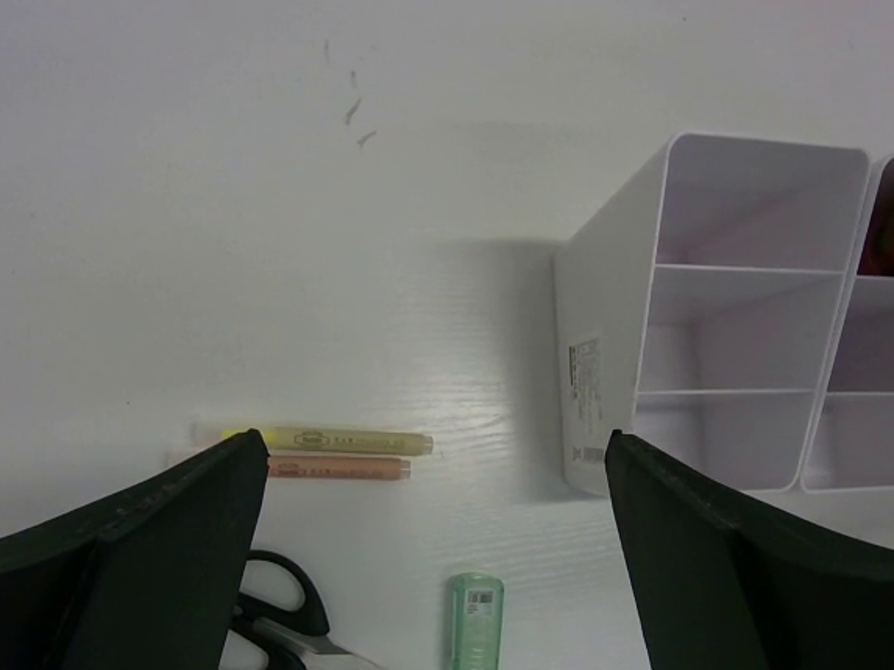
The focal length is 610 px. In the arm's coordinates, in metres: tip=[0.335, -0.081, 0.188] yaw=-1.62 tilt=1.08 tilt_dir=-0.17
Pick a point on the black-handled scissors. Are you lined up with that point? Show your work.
Black-handled scissors: pixel (290, 636)
Where the gripper would land if lowered straight down: (373, 473)
Gap right in the picture ≈ -0.039 m
Gap up in the picture ≈ -0.079 m
Picture right, in the arm's axes = (cos(yaw), sin(yaw)) = (cos(-1.62), sin(-1.62)) = (-0.049, -0.999)
Picture up, in the arm's axes = (-sin(yaw), cos(yaw)) = (0.999, -0.049)
Move = gap right * picture right + gap up * picture up = -0.039 * (-0.049, -0.999) + (-0.079) * (0.999, -0.049) = (-0.077, 0.043) m
Goal = tip + move = (0.335, -0.081) + (-0.077, 0.043) = (0.258, -0.038) m
Length of the move = sqrt((-0.077)^2 + 0.043^2) = 0.088 m
Lined up (within 0.02 m)? 0.088 >= 0.02, so no
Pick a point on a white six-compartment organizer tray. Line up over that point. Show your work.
White six-compartment organizer tray: pixel (727, 338)
Where the gripper would land if lowered straight down: (373, 473)
Gap right in the picture ≈ 0.194 m
Gap up in the picture ≈ 0.074 m
Picture right, in the arm's axes = (cos(yaw), sin(yaw)) = (cos(-1.62), sin(-1.62)) = (-0.049, -0.999)
Picture up, in the arm's axes = (-sin(yaw), cos(yaw)) = (0.999, -0.049)
Move = gap right * picture right + gap up * picture up = 0.194 * (-0.049, -0.999) + 0.074 * (0.999, -0.049) = (0.064, -0.197) m
Goal = tip + move = (0.335, -0.081) + (0.064, -0.197) = (0.399, -0.278) m
Length of the move = sqrt(0.064^2 + (-0.197)^2) = 0.207 m
Lined up before moving (within 0.02 m)? 0.207 >= 0.02, so no
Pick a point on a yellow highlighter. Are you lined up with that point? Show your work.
Yellow highlighter: pixel (280, 439)
Where the gripper would land if lowered straight down: (373, 473)
Gap right in the picture ≈ -0.048 m
Gap up in the picture ≈ 0.017 m
Picture right, in the arm's axes = (cos(yaw), sin(yaw)) = (cos(-1.62), sin(-1.62)) = (-0.049, -0.999)
Picture up, in the arm's axes = (-sin(yaw), cos(yaw)) = (0.999, -0.049)
Move = gap right * picture right + gap up * picture up = -0.048 * (-0.049, -0.999) + 0.017 * (0.999, -0.049) = (0.019, 0.047) m
Goal = tip + move = (0.335, -0.081) + (0.019, 0.047) = (0.354, -0.034) m
Length of the move = sqrt(0.019^2 + 0.047^2) = 0.051 m
Lined up (within 0.02 m)? 0.051 >= 0.02, so no
